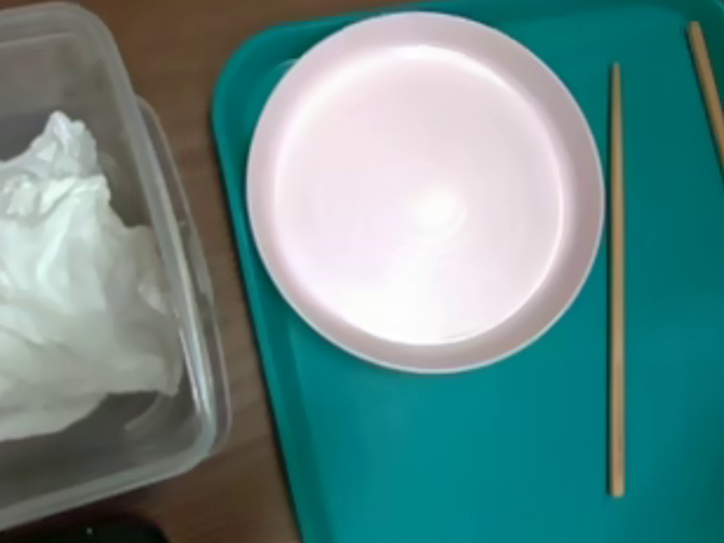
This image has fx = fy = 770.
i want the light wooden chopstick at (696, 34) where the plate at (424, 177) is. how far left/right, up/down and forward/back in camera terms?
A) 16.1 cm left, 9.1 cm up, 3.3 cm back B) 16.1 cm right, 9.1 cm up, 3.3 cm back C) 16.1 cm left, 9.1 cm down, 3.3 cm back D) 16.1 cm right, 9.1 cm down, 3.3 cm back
C)
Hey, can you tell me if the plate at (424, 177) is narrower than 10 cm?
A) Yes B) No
B)
